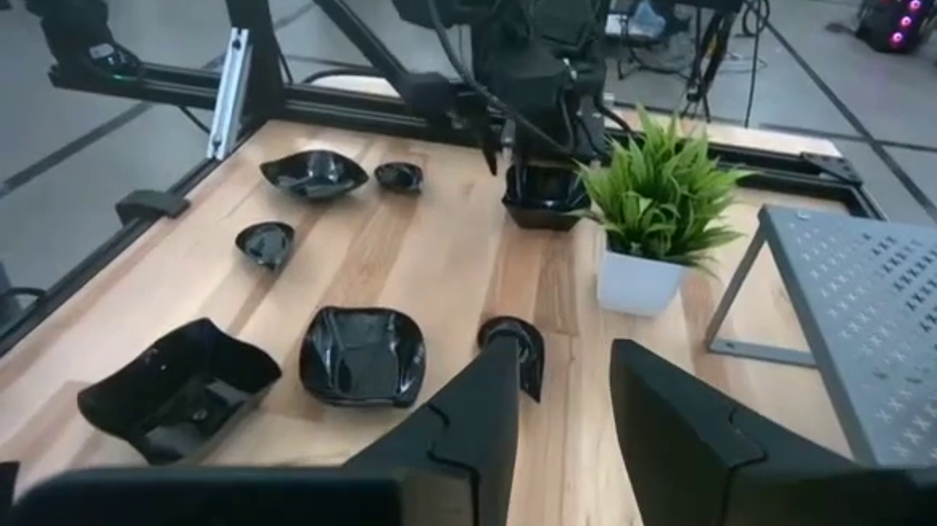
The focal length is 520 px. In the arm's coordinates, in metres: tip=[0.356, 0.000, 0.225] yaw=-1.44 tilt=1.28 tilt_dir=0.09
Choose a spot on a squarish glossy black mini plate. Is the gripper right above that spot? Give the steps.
Squarish glossy black mini plate: at (169, 402)
Where the gripper would land: below the image
Error right in the image ≈ -0.212 m
Error up in the image ≈ 0.139 m
Image right, in the arm's axes = (cos(yaw), sin(yaw)) = (cos(-1.44), sin(-1.44)) = (0.130, -0.991)
Image up, in the arm's axes = (-sin(yaw), cos(yaw)) = (0.991, 0.130)
Move = error right · image right + error up · image up = -0.212 · (0.130, -0.991) + 0.139 · (0.991, 0.130) = (0.110, 0.228) m
Target = tip + move = (0.356, 0.000) + (0.110, 0.228) = (0.466, 0.228) m
Distance to move = √(0.110² + 0.228²) = 0.253 m
Lined up (within 0.02 m)? 0.253 ≥ 0.02, so no
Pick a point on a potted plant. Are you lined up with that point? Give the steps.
Potted plant: at (660, 193)
Where the gripper would land: below the image
Error right in the image ≈ 0.107 m
Error up in the image ≈ 0.259 m
Image right, in the arm's axes = (cos(yaw), sin(yaw)) = (cos(-1.44), sin(-1.44)) = (0.130, -0.991)
Image up, in the arm's axes = (-sin(yaw), cos(yaw)) = (0.991, 0.130)
Move = error right · image right + error up · image up = 0.107 · (0.130, -0.991) + 0.259 · (0.991, 0.130) = (0.271, -0.072) m
Target = tip + move = (0.356, 0.000) + (0.271, -0.072) = (0.627, -0.072) m
Distance to move = √(0.271² + (-0.072)²) = 0.280 m
Lined up (within 0.02 m)? 0.280 ≥ 0.02, so no
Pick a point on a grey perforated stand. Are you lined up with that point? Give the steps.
Grey perforated stand: at (895, 285)
Where the gripper would land: below the image
Error right in the image ≈ 0.221 m
Error up in the image ≈ 0.157 m
Image right, in the arm's axes = (cos(yaw), sin(yaw)) = (cos(-1.44), sin(-1.44)) = (0.130, -0.991)
Image up, in the arm's axes = (-sin(yaw), cos(yaw)) = (0.991, 0.130)
Move = error right · image right + error up · image up = 0.221 · (0.130, -0.991) + 0.157 · (0.991, 0.130) = (0.184, -0.199) m
Target = tip + move = (0.356, 0.000) + (0.184, -0.199) = (0.540, -0.199) m
Distance to move = √(0.184² + (-0.199)²) = 0.271 m
Lined up (within 0.02 m)? 0.271 ≥ 0.02, so no
